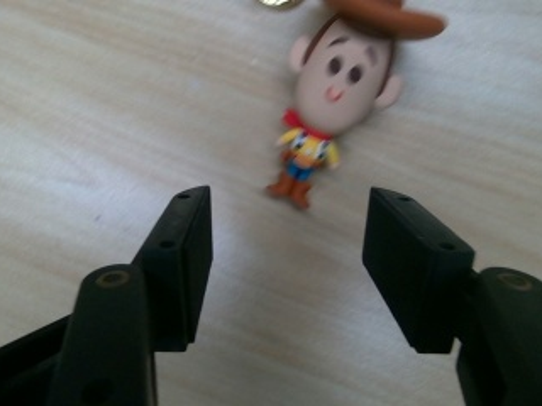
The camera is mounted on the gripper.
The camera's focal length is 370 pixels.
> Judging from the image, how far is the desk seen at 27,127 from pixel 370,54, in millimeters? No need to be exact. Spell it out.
One hundred twenty-five millimetres.
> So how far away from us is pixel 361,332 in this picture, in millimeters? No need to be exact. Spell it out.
One hundred forty-four millimetres.
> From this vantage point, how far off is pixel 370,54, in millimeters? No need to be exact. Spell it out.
One hundred five millimetres.
